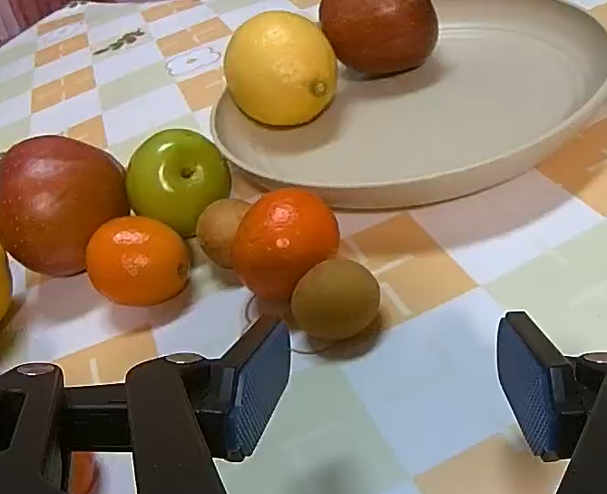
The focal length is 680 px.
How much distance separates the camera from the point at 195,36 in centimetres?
50.4

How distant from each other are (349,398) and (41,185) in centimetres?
15.1

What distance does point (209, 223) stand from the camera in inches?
10.24

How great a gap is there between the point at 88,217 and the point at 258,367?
0.170 metres

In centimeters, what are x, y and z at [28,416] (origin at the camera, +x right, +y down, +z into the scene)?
(-3.7, 2.3, 8.3)

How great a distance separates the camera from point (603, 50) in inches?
11.09

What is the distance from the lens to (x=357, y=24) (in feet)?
1.055

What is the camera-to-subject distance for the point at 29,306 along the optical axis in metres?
0.289

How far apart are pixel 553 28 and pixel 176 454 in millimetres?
320

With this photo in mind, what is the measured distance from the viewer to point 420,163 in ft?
0.938

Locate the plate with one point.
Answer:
(570, 88)

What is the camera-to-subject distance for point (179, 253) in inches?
10.11

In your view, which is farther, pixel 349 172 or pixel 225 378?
pixel 349 172

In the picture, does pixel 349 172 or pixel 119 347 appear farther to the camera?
pixel 349 172

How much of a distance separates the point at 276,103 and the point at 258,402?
21.7 centimetres

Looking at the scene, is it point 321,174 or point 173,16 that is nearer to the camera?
point 321,174

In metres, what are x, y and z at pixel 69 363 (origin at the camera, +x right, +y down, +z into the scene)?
(-0.093, 0.047, 0.255)

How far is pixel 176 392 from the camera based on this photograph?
0.313 ft
